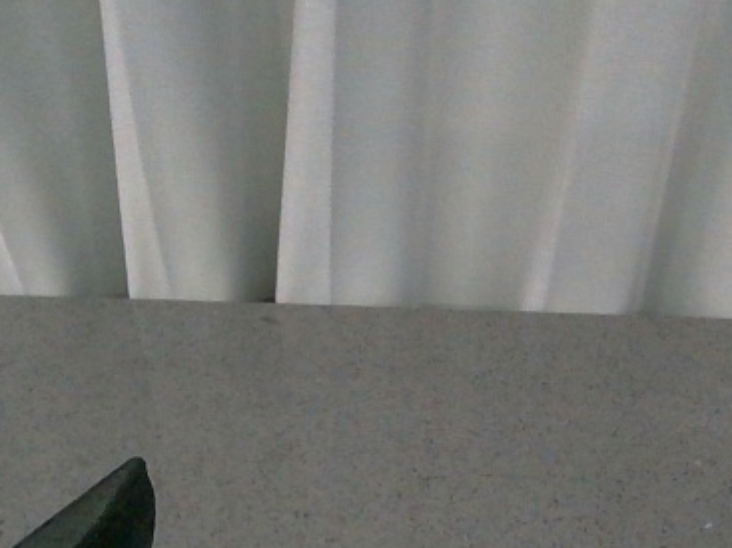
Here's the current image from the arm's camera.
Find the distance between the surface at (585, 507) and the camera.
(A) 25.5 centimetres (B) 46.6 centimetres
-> B
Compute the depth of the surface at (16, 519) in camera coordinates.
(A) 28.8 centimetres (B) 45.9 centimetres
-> B
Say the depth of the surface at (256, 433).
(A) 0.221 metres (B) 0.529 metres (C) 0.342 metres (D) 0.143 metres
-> B
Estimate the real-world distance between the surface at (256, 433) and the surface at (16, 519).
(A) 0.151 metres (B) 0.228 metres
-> A
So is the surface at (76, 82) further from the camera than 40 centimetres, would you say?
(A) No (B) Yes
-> B
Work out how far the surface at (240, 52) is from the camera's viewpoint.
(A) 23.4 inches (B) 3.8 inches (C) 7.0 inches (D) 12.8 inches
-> A
